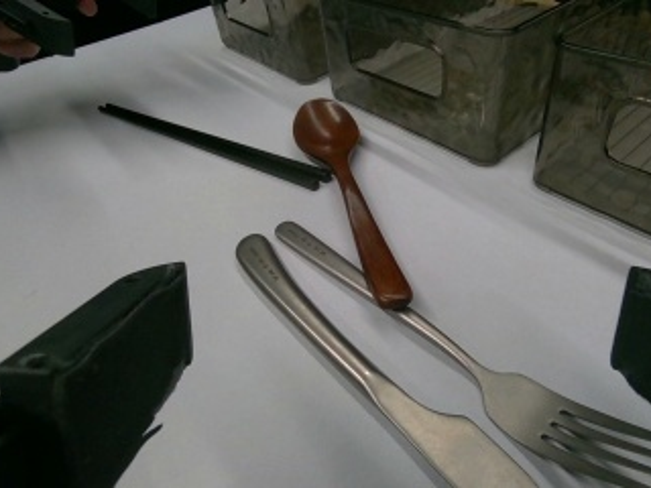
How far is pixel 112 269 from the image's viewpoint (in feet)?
0.79

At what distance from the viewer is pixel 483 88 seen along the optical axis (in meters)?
0.22

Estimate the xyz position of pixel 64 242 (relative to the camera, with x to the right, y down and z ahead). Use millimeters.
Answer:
(-151, -1, 266)

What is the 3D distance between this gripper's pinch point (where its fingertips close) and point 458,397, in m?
0.07

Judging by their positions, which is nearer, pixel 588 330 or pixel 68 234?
pixel 588 330

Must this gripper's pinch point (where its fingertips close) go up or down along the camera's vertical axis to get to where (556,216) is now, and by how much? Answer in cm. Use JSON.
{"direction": "up", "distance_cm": 2.0}

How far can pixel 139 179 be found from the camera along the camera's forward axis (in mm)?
300

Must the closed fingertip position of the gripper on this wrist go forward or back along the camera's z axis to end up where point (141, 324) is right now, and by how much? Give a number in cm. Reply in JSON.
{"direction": "back", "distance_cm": 3.9}

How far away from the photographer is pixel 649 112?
167mm

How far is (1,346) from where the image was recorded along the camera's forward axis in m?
0.22

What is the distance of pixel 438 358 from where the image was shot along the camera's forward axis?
0.556ft

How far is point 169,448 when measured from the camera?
0.17 meters

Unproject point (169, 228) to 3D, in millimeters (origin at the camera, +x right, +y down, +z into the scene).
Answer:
(-88, -9, 257)

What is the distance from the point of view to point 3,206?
1.006 ft

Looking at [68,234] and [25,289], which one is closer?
[25,289]

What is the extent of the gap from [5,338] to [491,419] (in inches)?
8.75

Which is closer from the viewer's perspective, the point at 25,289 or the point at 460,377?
the point at 460,377

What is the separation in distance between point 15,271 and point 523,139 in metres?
0.30

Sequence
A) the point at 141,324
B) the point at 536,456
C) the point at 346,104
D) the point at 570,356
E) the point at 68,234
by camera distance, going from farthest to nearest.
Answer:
1. the point at 346,104
2. the point at 68,234
3. the point at 570,356
4. the point at 536,456
5. the point at 141,324

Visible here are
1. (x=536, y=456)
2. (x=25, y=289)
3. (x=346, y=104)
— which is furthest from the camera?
(x=346, y=104)

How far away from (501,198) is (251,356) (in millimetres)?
147

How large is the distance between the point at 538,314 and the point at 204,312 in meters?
0.15

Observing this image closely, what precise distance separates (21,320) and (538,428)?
0.24 m

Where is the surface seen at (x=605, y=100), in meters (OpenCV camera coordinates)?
(0.119, -0.061, 0.179)

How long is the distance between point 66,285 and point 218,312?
9.2cm

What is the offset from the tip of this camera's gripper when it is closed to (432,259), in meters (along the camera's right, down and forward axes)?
(0.034, 0.001, 0.094)

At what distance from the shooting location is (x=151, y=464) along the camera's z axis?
0.16 metres
